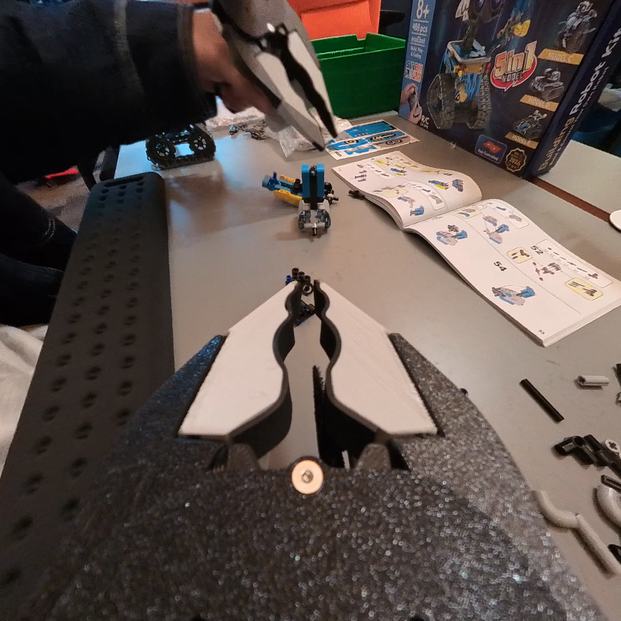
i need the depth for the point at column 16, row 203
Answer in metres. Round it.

0.25 m.

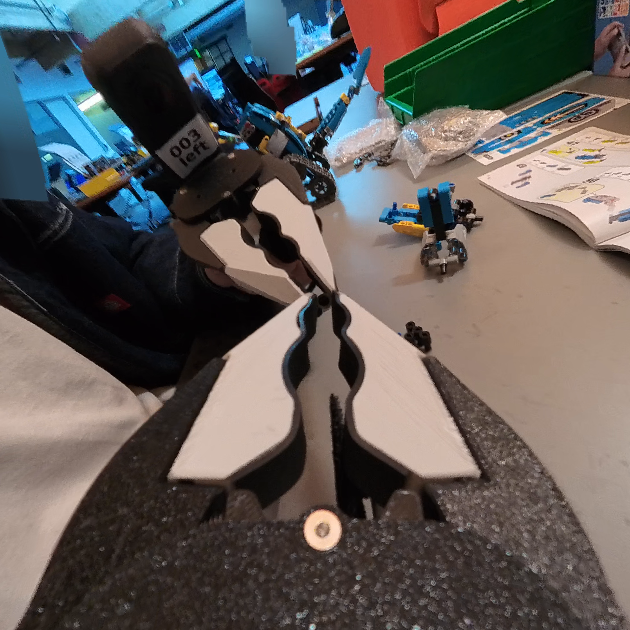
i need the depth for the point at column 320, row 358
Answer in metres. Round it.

0.27 m.

